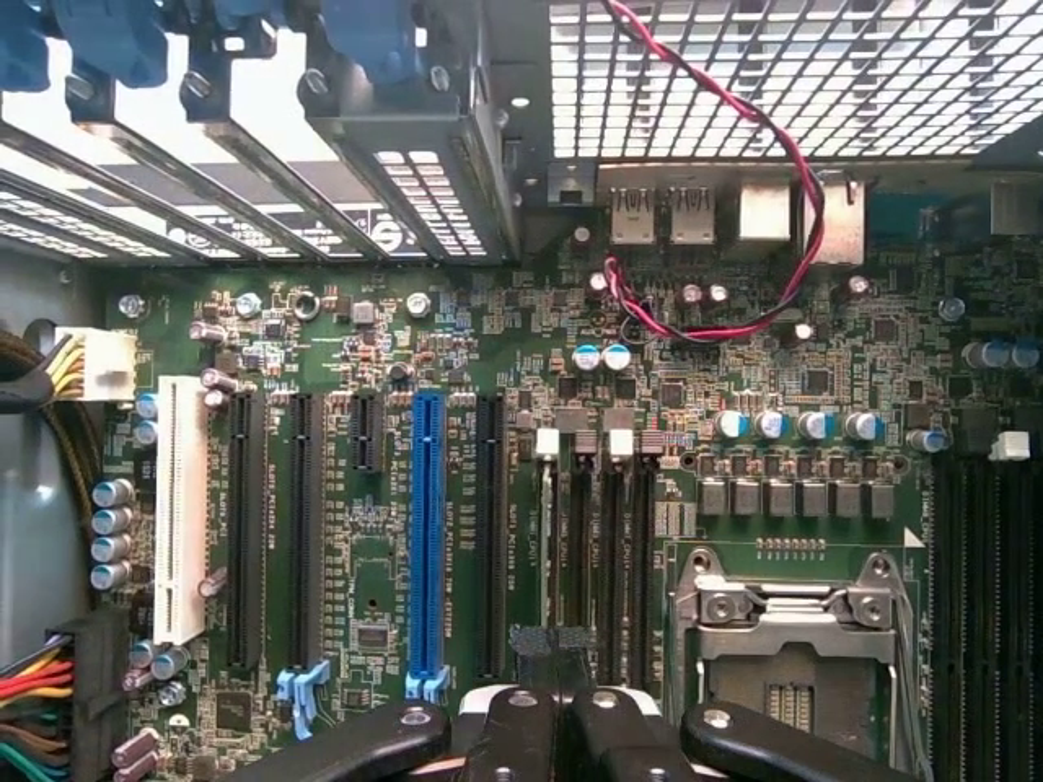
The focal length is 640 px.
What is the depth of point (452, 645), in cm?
21.1
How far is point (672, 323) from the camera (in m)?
0.207
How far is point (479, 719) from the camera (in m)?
0.093
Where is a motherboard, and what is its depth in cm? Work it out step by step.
Pixel: (435, 465)
Opposite edges: (136, 494), (934, 484)
Size in the image = √((934 − 136)² + (494 − 484)²) = 798 px
Actual size ≈ 26.4 cm
Distance from the camera = focal length × actual size / size in the image = 640 × 26.4 / 798 = 21.2 cm
